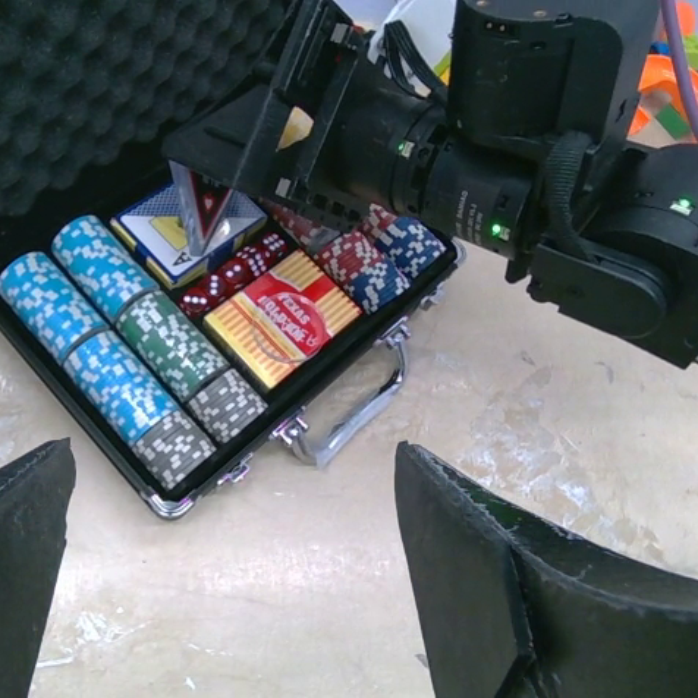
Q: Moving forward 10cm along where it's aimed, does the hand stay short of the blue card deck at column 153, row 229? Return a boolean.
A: true
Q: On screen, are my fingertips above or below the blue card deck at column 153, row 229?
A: below
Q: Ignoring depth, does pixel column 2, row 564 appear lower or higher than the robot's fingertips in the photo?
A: lower
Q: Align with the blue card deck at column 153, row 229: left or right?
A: left
